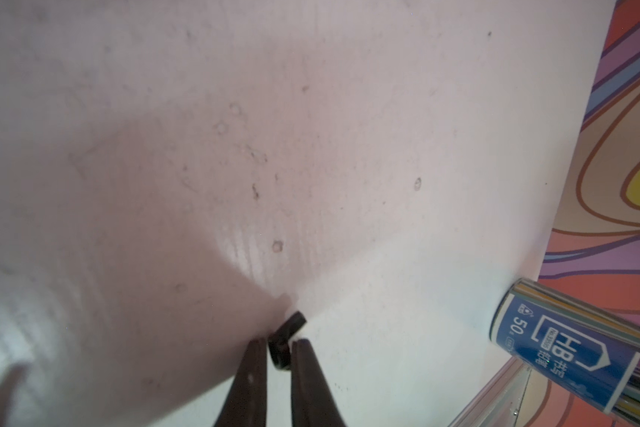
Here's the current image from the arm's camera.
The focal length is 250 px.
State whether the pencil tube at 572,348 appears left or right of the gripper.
Right.
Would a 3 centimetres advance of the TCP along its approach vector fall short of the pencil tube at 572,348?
Yes.
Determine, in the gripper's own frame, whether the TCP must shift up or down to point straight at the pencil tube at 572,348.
Down.
